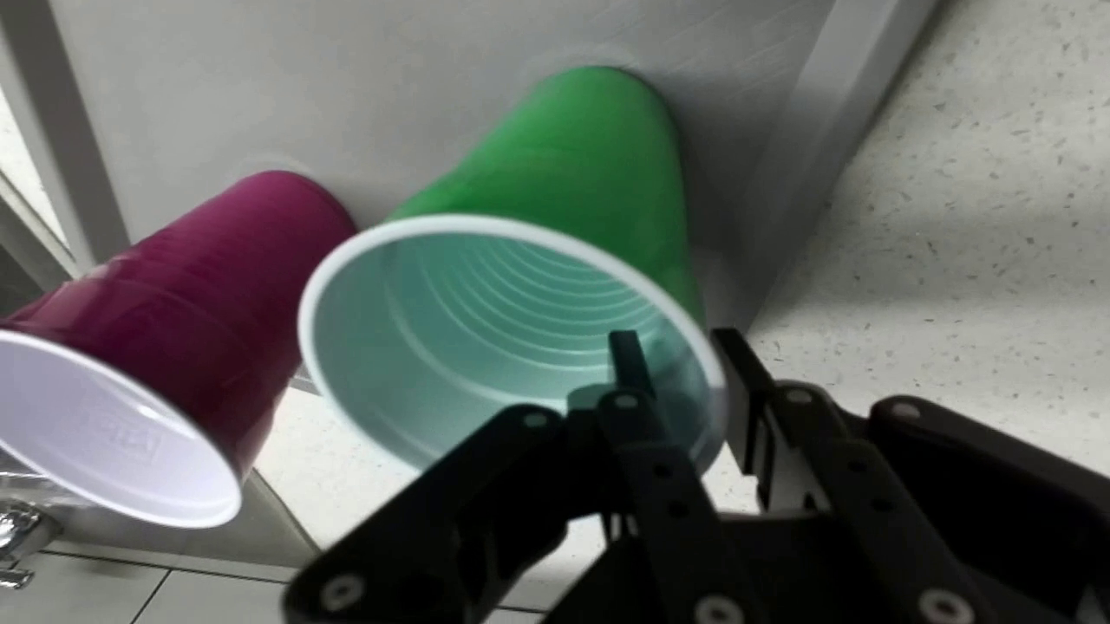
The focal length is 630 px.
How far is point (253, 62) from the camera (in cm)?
23.3
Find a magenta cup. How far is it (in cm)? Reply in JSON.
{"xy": [152, 358], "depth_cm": 17.4}
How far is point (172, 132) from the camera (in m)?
0.26
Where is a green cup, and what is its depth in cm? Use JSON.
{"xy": [468, 302], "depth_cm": 19.6}
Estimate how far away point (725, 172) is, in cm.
22.0
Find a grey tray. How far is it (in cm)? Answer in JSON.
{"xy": [175, 96], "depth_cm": 24.9}
